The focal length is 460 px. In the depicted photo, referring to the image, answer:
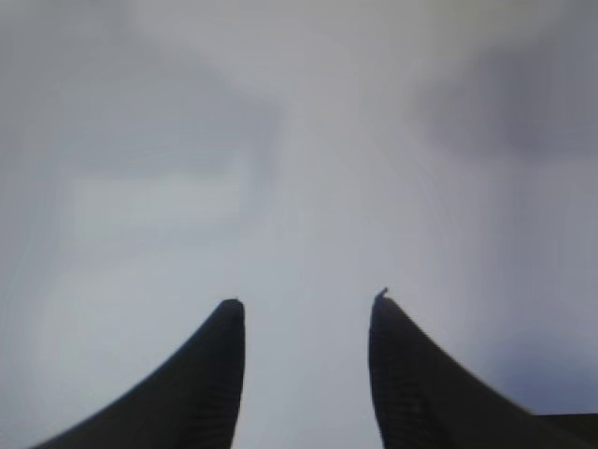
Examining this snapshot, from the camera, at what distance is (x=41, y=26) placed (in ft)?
0.893

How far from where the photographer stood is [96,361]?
295 millimetres

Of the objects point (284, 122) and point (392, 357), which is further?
point (284, 122)

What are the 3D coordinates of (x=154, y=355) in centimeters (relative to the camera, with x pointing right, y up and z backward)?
(-9.2, -9.4, -29.5)

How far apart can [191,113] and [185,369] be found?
0.220 metres

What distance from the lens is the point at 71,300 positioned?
11.43 inches

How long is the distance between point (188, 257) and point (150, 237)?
1.04 inches

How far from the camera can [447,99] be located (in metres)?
0.282

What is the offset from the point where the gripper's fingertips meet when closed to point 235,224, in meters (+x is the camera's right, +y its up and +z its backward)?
(-0.042, 0.022, -0.168)

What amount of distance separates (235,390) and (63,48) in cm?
24.9

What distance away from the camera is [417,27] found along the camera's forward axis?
0.278m

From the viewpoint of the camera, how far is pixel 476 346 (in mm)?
297

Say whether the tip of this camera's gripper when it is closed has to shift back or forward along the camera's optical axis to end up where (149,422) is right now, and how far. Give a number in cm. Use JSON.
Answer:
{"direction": "back", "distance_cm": 5.3}

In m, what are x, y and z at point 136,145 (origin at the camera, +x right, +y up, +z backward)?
(-0.099, 0.039, -0.282)

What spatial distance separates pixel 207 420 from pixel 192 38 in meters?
0.243

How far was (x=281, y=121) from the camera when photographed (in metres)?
0.282

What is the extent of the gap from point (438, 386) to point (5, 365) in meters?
0.308

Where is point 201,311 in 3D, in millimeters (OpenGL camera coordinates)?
(-62, -65, -293)

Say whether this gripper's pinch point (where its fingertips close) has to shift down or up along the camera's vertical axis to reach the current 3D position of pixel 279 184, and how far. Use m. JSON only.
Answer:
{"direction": "up", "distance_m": 0.047}

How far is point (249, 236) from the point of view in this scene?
0.289m

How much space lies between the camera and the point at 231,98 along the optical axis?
28.0 cm

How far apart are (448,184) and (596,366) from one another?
0.502 feet

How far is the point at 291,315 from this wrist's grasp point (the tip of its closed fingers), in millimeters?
177

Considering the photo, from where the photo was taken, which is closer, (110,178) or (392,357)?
(392,357)
